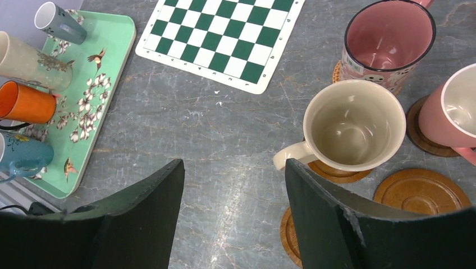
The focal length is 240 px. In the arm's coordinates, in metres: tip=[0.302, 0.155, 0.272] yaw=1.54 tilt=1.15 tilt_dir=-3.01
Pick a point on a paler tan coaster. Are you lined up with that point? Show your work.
Paler tan coaster: at (286, 229)
Going straight down, the gripper lands at: (291, 181)
Offset right in the image: about -0.010 m
Offset up in the image: about -0.072 m
Image right, in the arm's axes = (cos(yaw), sin(yaw)) = (cos(1.54), sin(1.54)) = (0.031, 1.000)
Image up, in the arm's axes = (-sin(yaw), cos(yaw)) = (-1.000, 0.031)
Move = offset right * image right + offset up * image up = -0.010 * (0.031, 1.000) + (-0.072) * (-1.000, 0.031) = (0.072, -0.012) m
Target = tip + move = (0.302, 0.155) + (0.072, -0.012) = (0.374, 0.143) m
Length of the move = sqrt(0.072^2 + (-0.012)^2) = 0.073 m
Lined up (within 0.02 m)? 0.073 >= 0.02, so no
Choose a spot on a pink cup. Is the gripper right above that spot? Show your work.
Pink cup: at (390, 32)
Going straight down, the gripper lands at: (291, 181)
Offset right in the image: about 0.145 m
Offset up in the image: about 0.177 m
Image right, in the arm's axes = (cos(yaw), sin(yaw)) = (cos(1.54), sin(1.54)) = (0.031, 1.000)
Image up, in the arm's axes = (-sin(yaw), cos(yaw)) = (-1.000, 0.031)
Move = offset right * image right + offset up * image up = 0.145 * (0.031, 1.000) + 0.177 * (-1.000, 0.031) = (-0.173, 0.150) m
Target = tip + move = (0.302, 0.155) + (-0.173, 0.150) = (0.129, 0.305) m
Length of the move = sqrt((-0.173)^2 + 0.150^2) = 0.229 m
Lined up (within 0.02 m)? 0.229 >= 0.02, so no
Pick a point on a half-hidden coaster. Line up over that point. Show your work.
Half-hidden coaster: at (417, 190)
Going straight down, the gripper lands at: (291, 181)
Offset right in the image: about 0.168 m
Offset up in the image: about -0.016 m
Image right, in the arm's axes = (cos(yaw), sin(yaw)) = (cos(1.54), sin(1.54)) = (0.031, 1.000)
Image up, in the arm's axes = (-sin(yaw), cos(yaw)) = (-1.000, 0.031)
Move = offset right * image right + offset up * image up = 0.168 * (0.031, 1.000) + (-0.016) * (-1.000, 0.031) = (0.021, 0.168) m
Target = tip + move = (0.302, 0.155) + (0.021, 0.168) = (0.323, 0.323) m
Length of the move = sqrt(0.021^2 + 0.168^2) = 0.169 m
Lined up already (within 0.02 m)? 0.169 >= 0.02, so no
